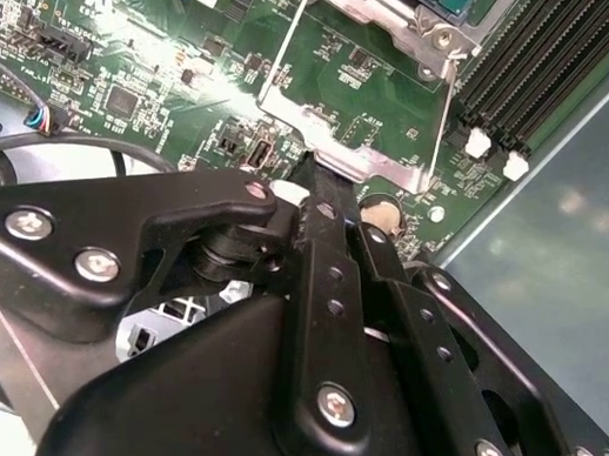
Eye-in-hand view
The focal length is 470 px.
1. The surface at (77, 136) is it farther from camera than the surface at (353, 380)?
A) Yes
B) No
A) Yes
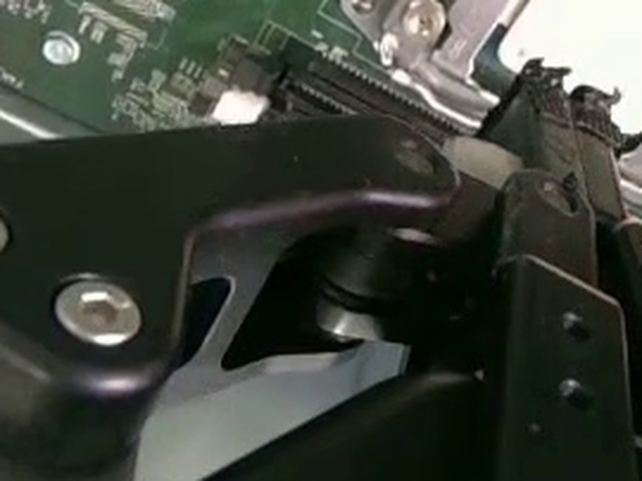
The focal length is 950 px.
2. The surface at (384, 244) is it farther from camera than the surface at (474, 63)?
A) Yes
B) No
B) No
